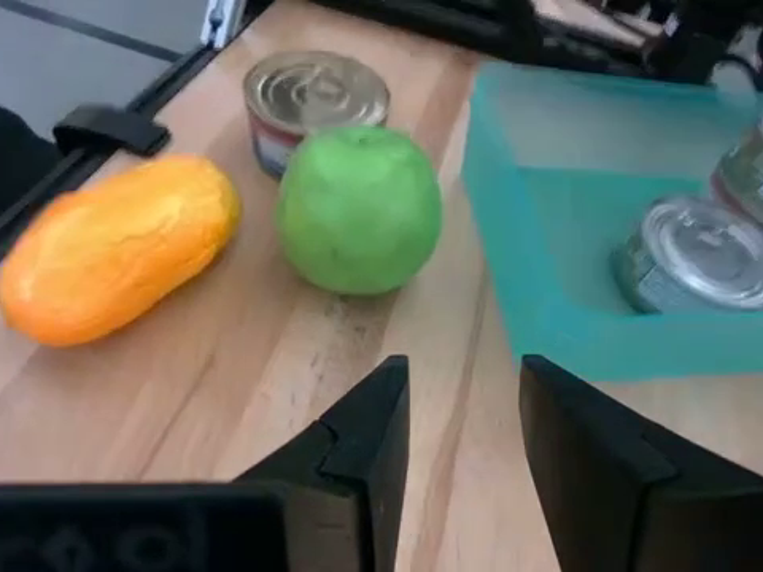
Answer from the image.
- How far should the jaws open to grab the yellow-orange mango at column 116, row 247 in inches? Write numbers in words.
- Two inches
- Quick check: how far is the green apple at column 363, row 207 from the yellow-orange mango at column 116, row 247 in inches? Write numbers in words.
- Four inches
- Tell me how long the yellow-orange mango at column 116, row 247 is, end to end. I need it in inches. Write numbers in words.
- Four inches
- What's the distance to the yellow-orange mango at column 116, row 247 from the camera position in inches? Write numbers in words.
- Eight inches
